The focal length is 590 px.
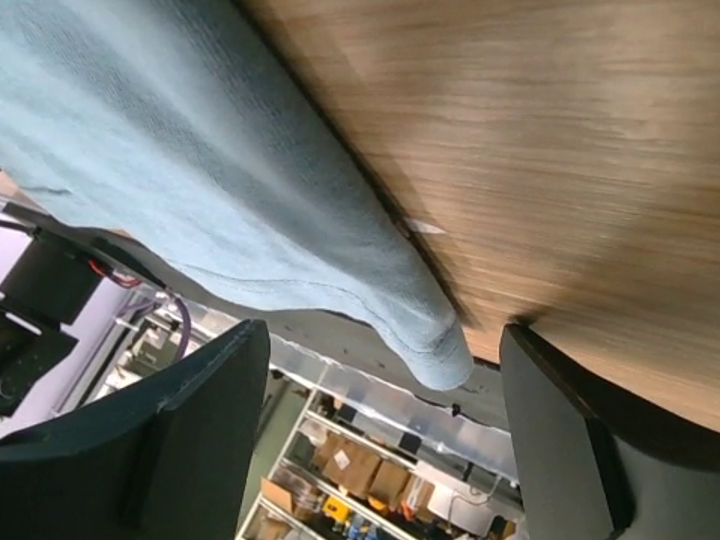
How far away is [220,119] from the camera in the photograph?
0.09m

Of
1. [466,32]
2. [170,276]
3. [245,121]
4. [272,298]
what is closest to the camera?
[466,32]

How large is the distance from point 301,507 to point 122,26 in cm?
380.2

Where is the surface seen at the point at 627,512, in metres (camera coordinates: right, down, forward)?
(0.031, 0.028, 0.067)

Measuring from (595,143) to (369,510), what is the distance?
11.744ft

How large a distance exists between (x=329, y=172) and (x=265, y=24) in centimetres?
2.7

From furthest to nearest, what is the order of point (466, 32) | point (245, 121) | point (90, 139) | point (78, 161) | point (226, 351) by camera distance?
point (78, 161) → point (90, 139) → point (226, 351) → point (245, 121) → point (466, 32)

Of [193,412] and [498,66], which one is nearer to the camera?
[498,66]

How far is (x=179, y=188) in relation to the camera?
13.9cm

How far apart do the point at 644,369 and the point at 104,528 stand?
4.48 inches

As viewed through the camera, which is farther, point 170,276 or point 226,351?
point 170,276

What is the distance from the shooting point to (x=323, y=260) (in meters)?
0.12

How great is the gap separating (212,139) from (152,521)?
5.6 centimetres

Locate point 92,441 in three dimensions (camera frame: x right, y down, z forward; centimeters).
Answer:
(-3.0, 1.9, 6.7)

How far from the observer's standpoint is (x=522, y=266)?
112 mm

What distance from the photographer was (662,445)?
6.5 centimetres

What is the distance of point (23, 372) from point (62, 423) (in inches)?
17.20

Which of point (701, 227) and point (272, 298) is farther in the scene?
point (272, 298)

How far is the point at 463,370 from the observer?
16.3cm

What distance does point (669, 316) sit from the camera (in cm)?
10.0

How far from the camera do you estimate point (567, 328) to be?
13.2cm

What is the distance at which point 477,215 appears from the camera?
101 millimetres

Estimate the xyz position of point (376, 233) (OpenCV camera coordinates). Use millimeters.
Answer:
(3, -7, 114)
